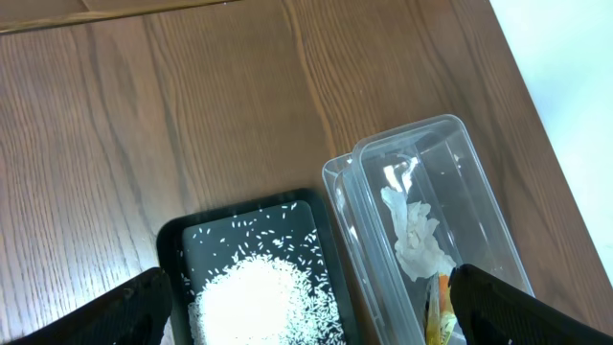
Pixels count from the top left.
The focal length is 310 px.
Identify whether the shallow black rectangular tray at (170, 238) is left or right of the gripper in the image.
left

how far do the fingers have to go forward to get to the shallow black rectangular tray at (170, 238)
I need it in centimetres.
22

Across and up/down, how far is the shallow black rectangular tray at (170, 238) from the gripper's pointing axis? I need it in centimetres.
16 to the left, 15 down

